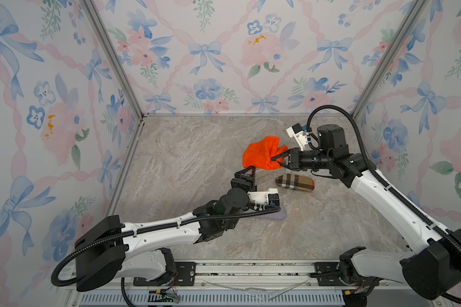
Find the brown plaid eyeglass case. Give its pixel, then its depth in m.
(297, 182), 0.940 m
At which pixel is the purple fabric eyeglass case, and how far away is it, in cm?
(281, 215), 85.4 cm
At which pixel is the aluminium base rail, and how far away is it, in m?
(259, 283), 0.745 m
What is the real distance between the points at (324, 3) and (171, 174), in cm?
92.6
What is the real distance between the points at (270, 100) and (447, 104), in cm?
69.8
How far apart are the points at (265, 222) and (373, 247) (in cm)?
39.8
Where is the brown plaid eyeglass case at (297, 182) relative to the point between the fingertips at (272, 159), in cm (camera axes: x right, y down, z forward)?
13.7, 11.6, 19.8
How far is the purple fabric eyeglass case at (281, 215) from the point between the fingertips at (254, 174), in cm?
22.5
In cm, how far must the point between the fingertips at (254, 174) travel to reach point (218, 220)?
22.2
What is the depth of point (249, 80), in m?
1.110
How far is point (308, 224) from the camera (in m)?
0.869
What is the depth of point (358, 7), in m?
0.849
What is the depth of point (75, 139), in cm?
75.9
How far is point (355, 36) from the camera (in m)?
0.937
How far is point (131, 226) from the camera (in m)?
0.465
